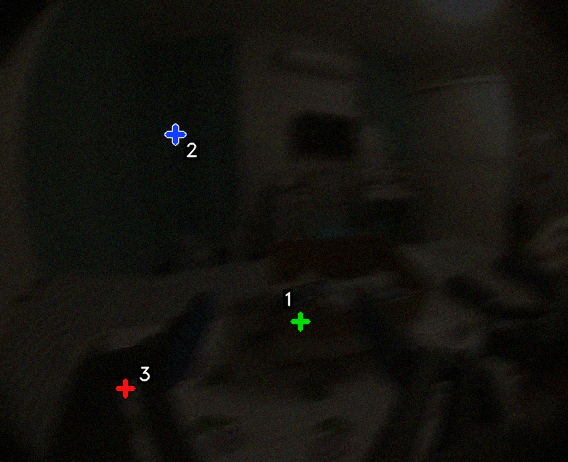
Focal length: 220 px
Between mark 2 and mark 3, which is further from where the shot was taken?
Mark 2.
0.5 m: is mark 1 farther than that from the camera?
No.
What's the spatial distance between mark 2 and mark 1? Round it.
2.15 m.
